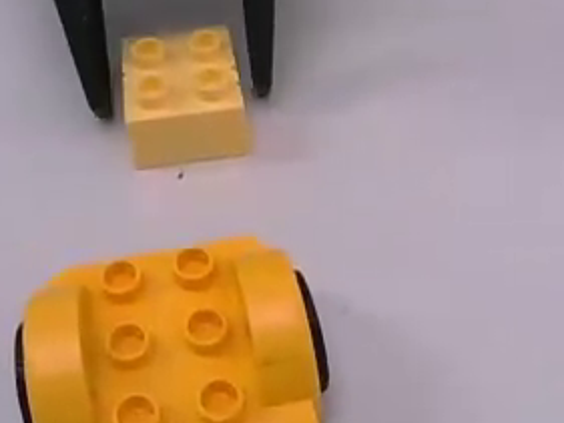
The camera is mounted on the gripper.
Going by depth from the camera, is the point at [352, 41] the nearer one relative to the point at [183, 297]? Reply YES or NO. NO
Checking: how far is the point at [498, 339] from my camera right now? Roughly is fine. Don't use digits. eighteen centimetres
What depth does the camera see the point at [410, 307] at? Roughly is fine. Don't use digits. nineteen centimetres
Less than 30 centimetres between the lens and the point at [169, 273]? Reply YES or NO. YES
